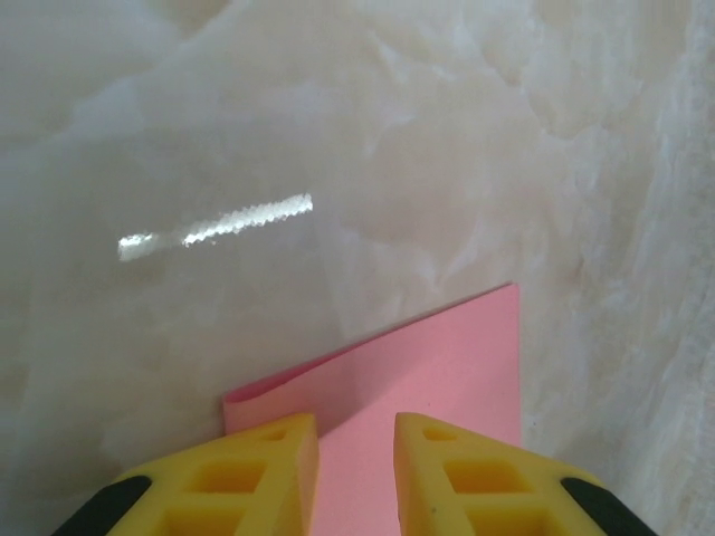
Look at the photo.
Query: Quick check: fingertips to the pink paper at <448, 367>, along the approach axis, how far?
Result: 1.0in.
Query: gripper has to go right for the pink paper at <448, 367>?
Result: Yes.
